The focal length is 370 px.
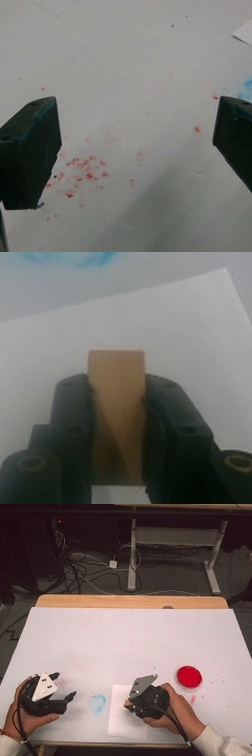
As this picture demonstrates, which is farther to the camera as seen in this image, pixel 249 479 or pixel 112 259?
pixel 112 259

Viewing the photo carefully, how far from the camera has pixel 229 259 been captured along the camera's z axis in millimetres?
172

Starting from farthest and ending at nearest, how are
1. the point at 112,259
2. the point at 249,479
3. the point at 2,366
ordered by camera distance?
the point at 112,259
the point at 2,366
the point at 249,479

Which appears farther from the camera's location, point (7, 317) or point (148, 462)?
point (7, 317)

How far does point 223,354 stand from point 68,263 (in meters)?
0.08

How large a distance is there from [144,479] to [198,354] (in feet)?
0.24

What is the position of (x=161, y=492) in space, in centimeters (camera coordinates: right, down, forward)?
(0.8, 2.5, 8.1)

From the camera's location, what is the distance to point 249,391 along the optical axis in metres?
0.15

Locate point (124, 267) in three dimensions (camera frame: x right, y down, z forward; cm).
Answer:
(-0.1, -4.7, 16.2)

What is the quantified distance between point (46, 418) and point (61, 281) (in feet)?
0.20

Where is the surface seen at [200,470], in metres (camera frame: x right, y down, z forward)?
(0.015, 0.019, 0.078)

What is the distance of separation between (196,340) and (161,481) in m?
0.09

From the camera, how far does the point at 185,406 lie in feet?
0.30

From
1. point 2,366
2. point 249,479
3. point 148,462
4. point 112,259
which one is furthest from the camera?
point 112,259

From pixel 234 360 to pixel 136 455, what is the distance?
0.244 feet

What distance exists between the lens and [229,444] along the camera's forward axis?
0.464ft

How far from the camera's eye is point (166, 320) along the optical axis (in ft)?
0.51

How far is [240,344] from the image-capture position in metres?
0.16

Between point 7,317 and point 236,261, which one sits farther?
point 236,261

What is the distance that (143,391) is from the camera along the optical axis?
0.10 metres

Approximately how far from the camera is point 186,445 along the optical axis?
0.254ft

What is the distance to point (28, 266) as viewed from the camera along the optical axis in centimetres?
15.5

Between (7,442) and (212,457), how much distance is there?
8.0 cm
